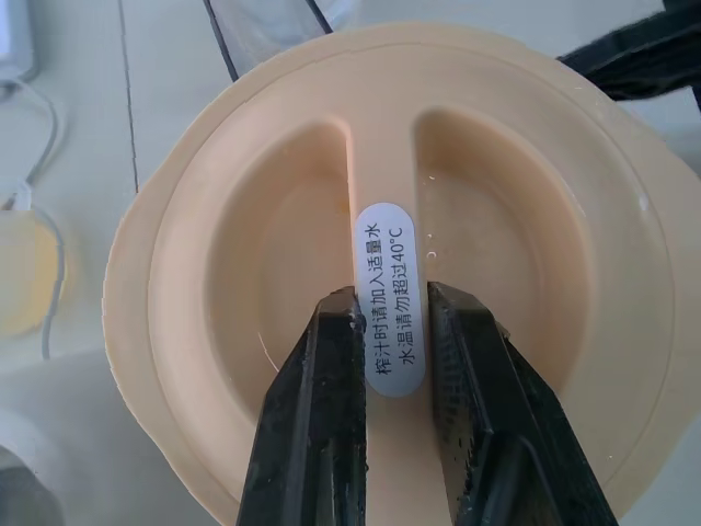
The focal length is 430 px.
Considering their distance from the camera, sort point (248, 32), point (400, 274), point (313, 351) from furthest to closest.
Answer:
point (248, 32), point (400, 274), point (313, 351)

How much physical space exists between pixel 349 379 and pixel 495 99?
0.254 feet

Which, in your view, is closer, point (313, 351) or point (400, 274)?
point (313, 351)

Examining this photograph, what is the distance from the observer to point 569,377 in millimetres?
91

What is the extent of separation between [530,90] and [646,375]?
7.0 cm

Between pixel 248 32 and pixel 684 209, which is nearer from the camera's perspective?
pixel 684 209

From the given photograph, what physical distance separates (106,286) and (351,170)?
0.067 meters

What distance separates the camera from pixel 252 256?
0.119 meters

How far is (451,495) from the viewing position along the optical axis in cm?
7.1

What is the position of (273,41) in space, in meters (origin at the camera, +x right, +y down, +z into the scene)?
(-0.053, -0.159, 0.305)

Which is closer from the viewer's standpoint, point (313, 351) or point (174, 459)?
point (313, 351)

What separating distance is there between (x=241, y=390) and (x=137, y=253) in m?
0.043

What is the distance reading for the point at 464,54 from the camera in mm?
107

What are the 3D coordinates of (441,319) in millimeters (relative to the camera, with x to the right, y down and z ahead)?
(18, 11, 83)

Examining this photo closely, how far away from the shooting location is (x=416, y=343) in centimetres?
9.0

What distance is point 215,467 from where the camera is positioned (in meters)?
0.098

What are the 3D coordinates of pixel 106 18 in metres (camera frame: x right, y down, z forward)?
(-0.185, -0.190, 0.329)

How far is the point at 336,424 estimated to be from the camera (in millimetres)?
61

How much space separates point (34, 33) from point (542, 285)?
413mm

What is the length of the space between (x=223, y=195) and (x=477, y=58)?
7.1 cm

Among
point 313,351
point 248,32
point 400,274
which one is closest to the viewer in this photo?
point 313,351

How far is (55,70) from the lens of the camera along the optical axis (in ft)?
1.077

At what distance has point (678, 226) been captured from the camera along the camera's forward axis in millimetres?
96
